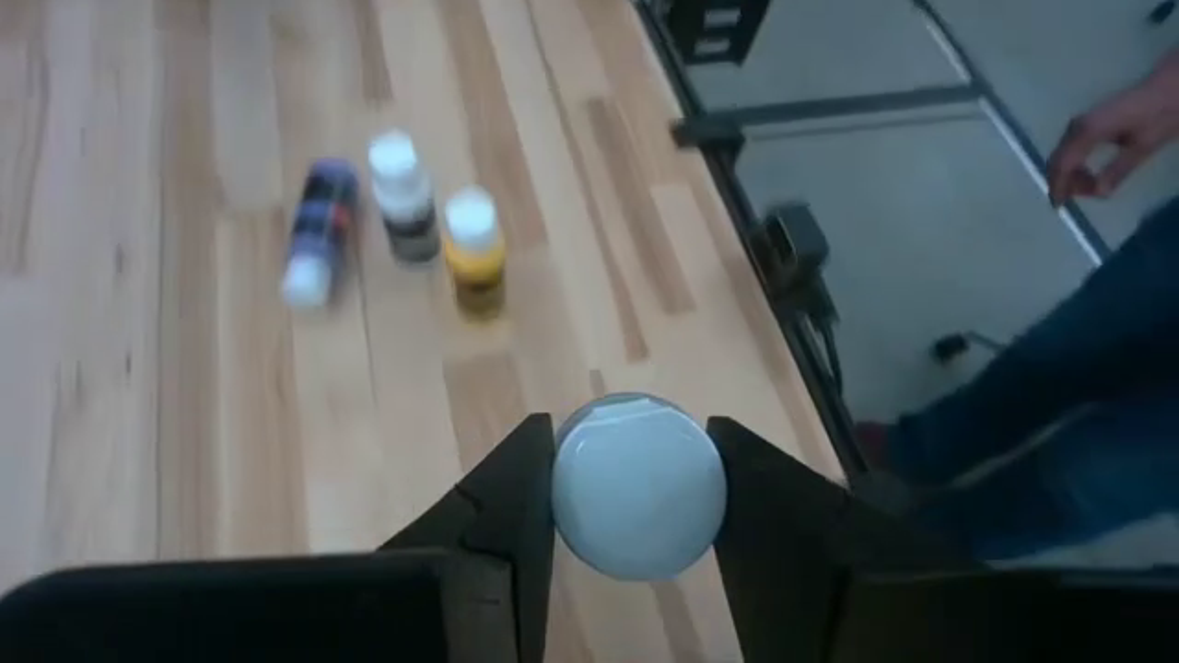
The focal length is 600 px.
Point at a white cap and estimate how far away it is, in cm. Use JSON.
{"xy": [472, 221], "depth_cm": 31.1}
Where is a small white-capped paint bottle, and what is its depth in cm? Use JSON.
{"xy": [402, 186], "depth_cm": 33.2}
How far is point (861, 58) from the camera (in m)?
1.811
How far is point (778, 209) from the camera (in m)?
0.399
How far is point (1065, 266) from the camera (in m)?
1.537
